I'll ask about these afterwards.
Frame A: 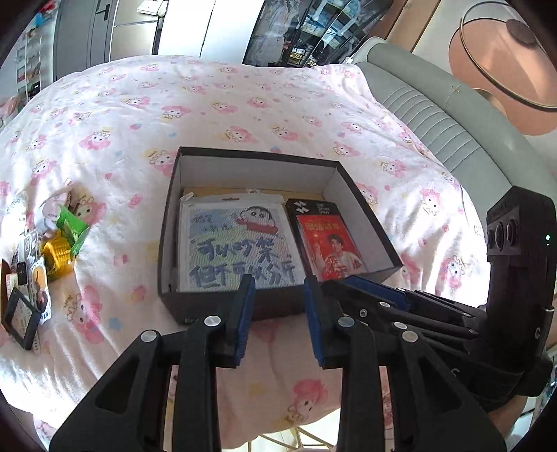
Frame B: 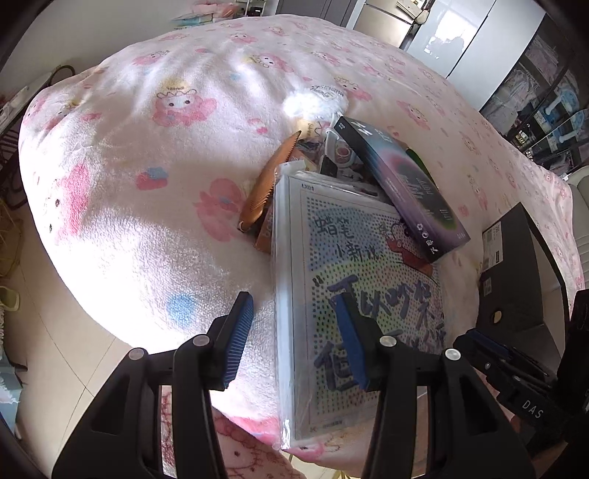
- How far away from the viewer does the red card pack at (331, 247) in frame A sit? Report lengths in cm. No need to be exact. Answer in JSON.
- {"estimate_cm": 33}
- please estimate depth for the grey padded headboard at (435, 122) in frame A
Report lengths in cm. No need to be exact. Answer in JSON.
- {"estimate_cm": 67}
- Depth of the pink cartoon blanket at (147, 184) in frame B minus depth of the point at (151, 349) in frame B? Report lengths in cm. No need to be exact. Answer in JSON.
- {"estimate_cm": 4}
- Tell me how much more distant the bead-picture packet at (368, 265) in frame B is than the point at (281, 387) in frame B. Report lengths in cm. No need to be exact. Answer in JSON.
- {"estimate_cm": 5}
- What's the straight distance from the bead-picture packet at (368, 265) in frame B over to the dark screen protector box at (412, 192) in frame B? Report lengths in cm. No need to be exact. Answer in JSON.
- {"estimate_cm": 9}
